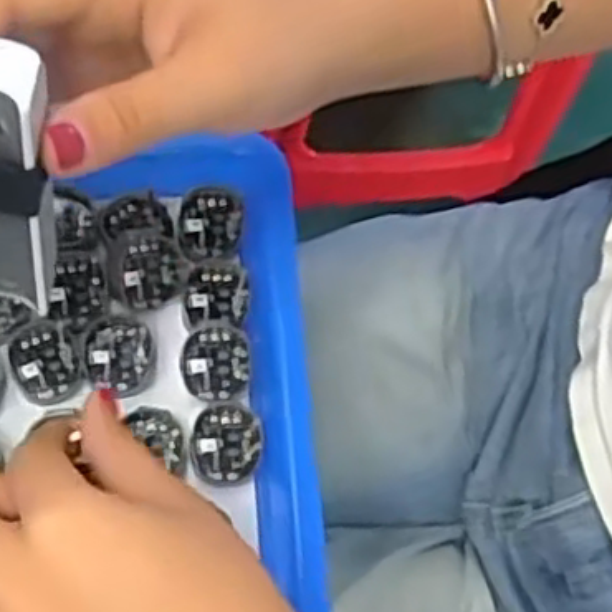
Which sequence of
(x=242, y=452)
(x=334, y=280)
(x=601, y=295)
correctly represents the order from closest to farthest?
(x=242, y=452) < (x=601, y=295) < (x=334, y=280)

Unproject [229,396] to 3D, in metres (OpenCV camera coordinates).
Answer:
(-0.027, 0.032, 0.358)

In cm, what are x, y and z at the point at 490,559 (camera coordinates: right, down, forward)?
(8.4, 11.8, 47.7)

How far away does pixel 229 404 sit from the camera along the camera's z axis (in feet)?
1.173

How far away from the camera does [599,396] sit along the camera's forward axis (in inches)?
16.53

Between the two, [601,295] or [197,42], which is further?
[601,295]

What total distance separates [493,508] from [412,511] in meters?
0.047

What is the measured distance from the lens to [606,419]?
416mm

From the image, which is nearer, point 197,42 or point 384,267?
point 197,42

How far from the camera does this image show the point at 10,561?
0.843ft

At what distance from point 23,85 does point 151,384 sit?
14.4 cm

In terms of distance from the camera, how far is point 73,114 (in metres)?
0.261

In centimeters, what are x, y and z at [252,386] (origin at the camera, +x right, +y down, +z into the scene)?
(-2.0, 2.9, 36.6)

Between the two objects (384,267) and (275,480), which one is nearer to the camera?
(275,480)

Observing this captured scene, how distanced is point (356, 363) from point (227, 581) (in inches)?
9.32

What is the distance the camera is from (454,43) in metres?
0.340

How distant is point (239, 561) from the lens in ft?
0.893

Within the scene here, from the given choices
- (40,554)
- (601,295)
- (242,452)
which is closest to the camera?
(40,554)

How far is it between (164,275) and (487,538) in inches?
8.49

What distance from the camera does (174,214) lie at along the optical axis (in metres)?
0.380

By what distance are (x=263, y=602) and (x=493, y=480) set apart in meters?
0.241

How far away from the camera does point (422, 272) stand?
0.516m

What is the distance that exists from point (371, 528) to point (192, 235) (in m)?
0.214
